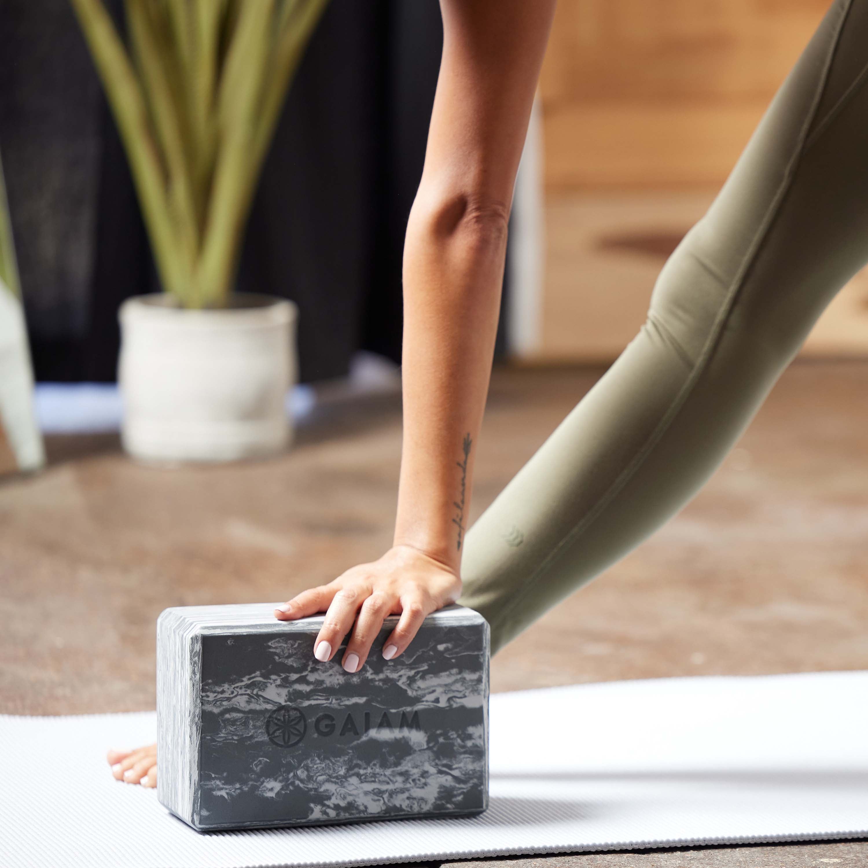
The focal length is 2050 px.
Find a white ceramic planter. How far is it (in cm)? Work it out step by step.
Pixel: (207, 378)
Endpoints: (123, 399), (295, 356)
Size in the image = sqrt((295 - 123)^2 + (399 - 356)^2) = 177 px
Actual size ≈ 28.0 cm
Depth = focal length * actual size / size in the image = 2050 * 28.0 / 177 = 324.3 cm
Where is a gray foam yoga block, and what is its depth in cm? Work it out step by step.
Pixel: (316, 720)
Endpoints: (157, 715), (485, 726)
Size in the image = sqrt((485 - 157)^2 + (726 - 715)^2) = 328 px
Actual size ≈ 24.1 cm
Depth = focal length * actual size / size in the image = 2050 * 24.1 / 328 = 150.6 cm
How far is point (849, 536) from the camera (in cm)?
264.3
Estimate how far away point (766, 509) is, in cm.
283.1
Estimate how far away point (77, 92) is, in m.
3.673
